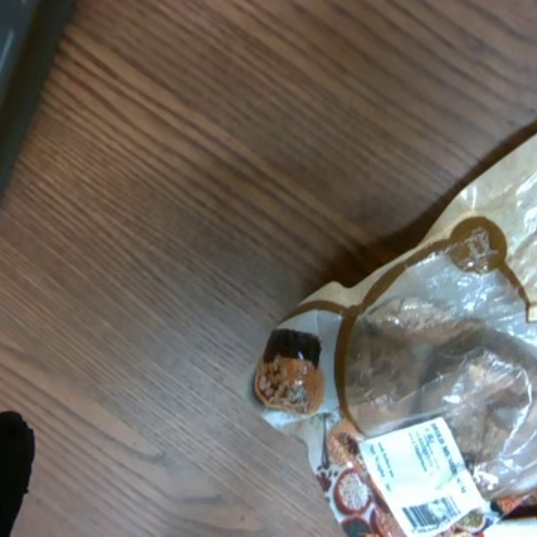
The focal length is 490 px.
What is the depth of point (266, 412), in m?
0.21
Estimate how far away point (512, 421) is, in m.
0.20
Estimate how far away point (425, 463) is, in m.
0.21
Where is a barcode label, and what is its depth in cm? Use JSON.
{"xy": [413, 460], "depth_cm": 20.9}
